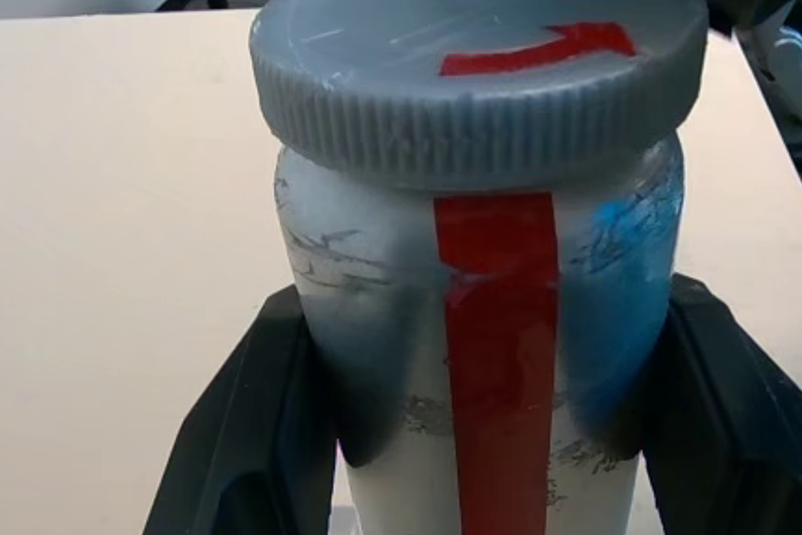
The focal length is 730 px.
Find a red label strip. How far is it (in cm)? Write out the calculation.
Pixel: (499, 374)
Opposite edges: (453, 394), (553, 386)
Size in the image = sqrt((553 - 453)^2 + (394 - 386)^2) = 100 px
Real size: about 1.4 cm
Distance = focal length * real size / size in the image = 730 * 1.4 / 100 = 10.2 cm
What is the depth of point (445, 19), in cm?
9.5
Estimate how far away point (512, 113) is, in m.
0.08
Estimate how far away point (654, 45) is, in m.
0.09
